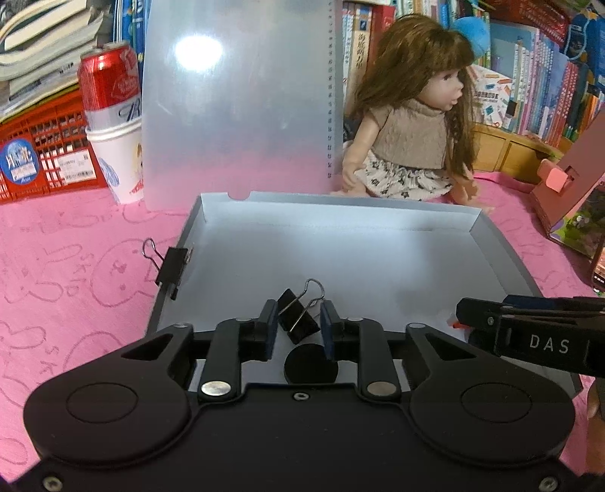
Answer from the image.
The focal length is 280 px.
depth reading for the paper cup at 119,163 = 25.0 centimeters.
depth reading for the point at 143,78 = 22.9 centimeters.
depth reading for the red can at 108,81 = 18.9 centimeters.
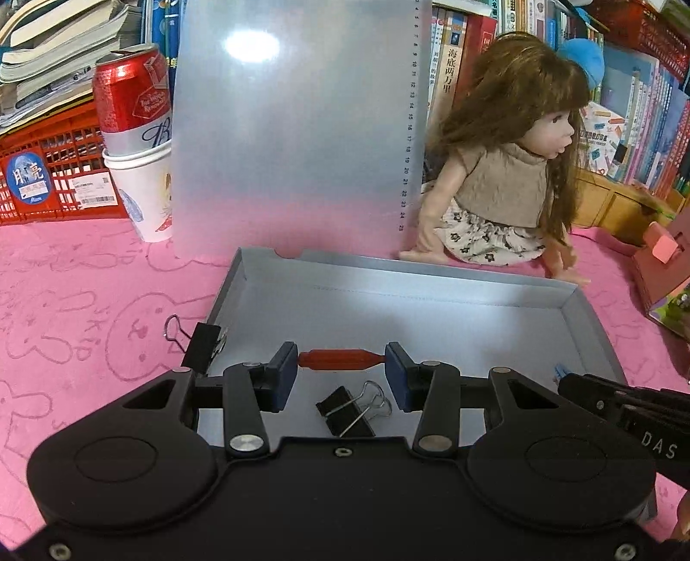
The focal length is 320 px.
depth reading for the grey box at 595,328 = 21.1 centimeters.
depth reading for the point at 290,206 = 27.5 centimeters.
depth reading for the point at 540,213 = 27.7 centimeters.
